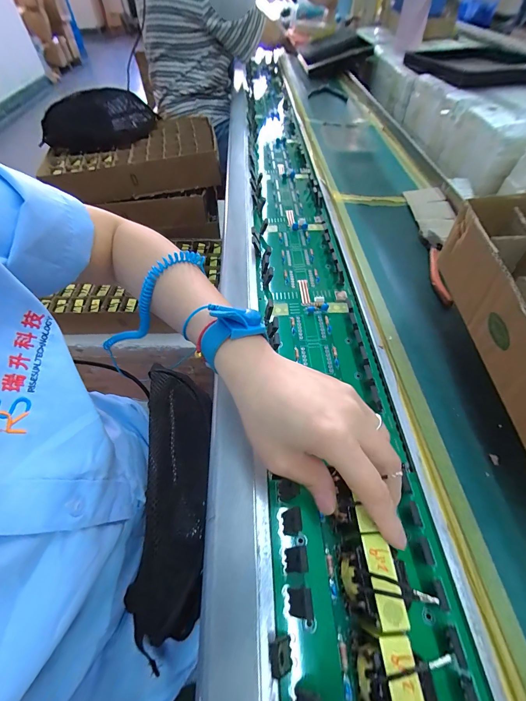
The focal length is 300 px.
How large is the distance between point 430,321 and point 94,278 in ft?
1.262

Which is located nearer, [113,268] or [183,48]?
[113,268]

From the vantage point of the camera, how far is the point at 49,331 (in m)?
0.214

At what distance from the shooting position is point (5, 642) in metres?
0.149

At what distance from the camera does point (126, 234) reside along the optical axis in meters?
0.281

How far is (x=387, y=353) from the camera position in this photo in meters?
0.320

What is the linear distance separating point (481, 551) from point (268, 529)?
0.151 metres

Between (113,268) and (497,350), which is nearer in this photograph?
(497,350)

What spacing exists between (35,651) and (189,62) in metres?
1.479

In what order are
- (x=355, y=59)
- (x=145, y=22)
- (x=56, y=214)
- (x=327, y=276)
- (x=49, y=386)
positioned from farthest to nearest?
1. (x=355, y=59)
2. (x=145, y=22)
3. (x=327, y=276)
4. (x=56, y=214)
5. (x=49, y=386)

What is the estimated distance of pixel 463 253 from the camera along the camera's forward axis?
27.4 cm

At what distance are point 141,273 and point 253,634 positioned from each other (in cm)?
29.1

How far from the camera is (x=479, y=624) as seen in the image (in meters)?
0.191

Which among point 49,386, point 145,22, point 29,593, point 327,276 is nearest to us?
point 29,593

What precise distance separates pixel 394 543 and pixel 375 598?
0.030 metres

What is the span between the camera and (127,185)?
2.289 ft

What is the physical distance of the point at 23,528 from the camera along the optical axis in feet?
0.531

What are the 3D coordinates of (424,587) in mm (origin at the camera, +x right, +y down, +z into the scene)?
(114, 167, 209)

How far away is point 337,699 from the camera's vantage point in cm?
17.8

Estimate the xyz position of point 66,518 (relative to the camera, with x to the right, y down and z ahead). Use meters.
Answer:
(-0.122, 0.104, 0.184)

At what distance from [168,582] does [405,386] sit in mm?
281

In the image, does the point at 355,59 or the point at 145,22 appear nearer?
the point at 145,22

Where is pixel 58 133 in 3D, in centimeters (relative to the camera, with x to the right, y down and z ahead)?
(-48.9, -51.9, 70.9)
